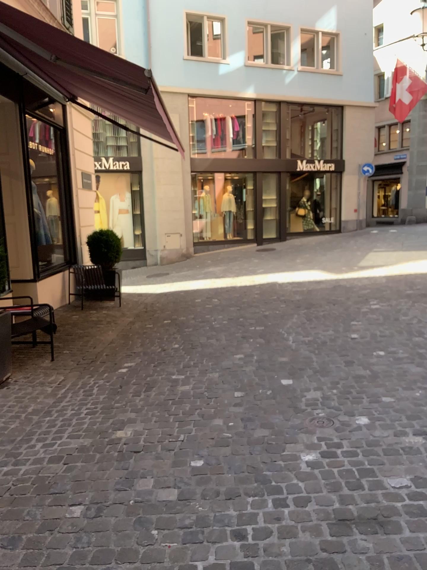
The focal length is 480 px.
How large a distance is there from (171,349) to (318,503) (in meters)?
2.95

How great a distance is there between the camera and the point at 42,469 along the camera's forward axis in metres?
2.66

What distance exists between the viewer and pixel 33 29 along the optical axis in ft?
12.6

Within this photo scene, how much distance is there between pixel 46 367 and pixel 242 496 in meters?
3.00

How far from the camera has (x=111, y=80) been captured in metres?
4.36

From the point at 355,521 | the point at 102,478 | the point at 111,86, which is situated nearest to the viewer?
the point at 355,521

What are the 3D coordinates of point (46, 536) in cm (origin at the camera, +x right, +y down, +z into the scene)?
(-73, 110, 207)

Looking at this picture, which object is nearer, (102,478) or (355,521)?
(355,521)

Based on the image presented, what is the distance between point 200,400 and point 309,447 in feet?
3.43

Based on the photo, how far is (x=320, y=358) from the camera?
421 cm

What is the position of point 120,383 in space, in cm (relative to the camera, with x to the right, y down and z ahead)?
(-80, 85, 404)

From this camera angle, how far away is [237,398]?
11.3 ft

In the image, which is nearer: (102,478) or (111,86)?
(102,478)

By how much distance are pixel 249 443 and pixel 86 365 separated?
7.82 ft

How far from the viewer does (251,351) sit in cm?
461

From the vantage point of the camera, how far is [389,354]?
13.6 ft

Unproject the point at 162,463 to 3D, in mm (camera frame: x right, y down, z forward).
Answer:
(-284, 980, 2596)

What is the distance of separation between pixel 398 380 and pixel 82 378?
264 cm

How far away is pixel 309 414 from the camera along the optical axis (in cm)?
307

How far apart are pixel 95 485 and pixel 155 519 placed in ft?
1.54

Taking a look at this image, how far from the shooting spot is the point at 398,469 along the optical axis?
236 cm

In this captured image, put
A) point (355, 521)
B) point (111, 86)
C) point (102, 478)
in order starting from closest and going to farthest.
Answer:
1. point (355, 521)
2. point (102, 478)
3. point (111, 86)
